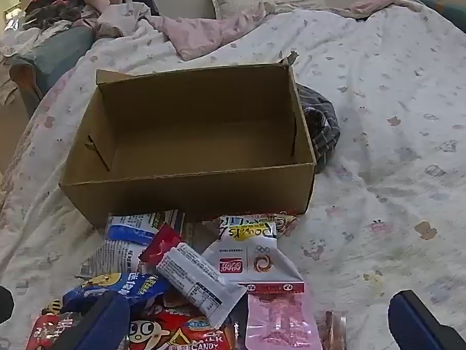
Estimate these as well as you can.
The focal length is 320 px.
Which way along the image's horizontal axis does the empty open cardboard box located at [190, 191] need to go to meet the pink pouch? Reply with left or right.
Right.
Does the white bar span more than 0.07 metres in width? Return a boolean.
False
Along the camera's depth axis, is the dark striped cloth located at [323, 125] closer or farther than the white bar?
Farther.
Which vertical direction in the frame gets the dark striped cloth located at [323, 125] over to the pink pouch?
Down.
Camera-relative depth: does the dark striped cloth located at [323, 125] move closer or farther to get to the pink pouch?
Closer.
